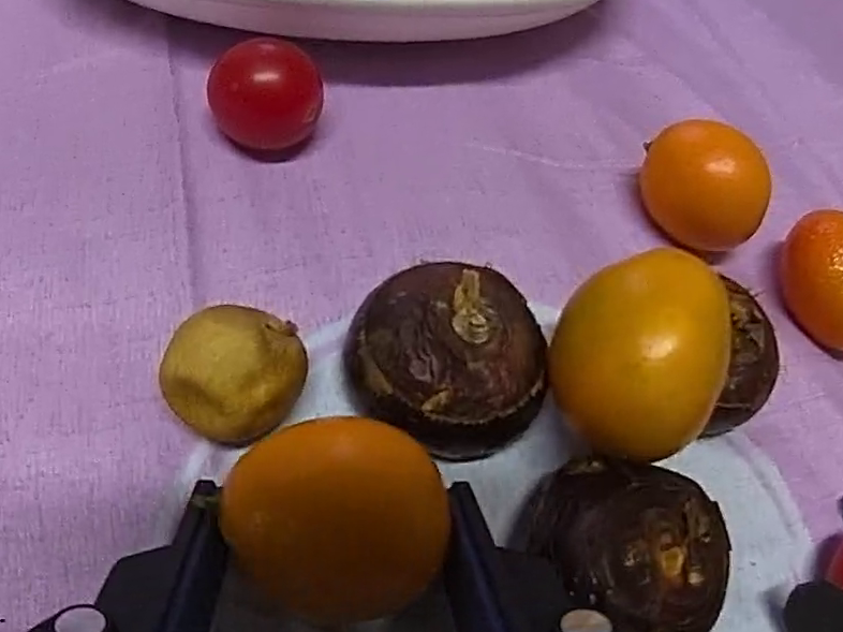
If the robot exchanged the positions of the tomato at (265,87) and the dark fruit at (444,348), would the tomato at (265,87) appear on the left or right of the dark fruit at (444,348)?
right
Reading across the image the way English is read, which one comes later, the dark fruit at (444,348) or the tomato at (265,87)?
the dark fruit
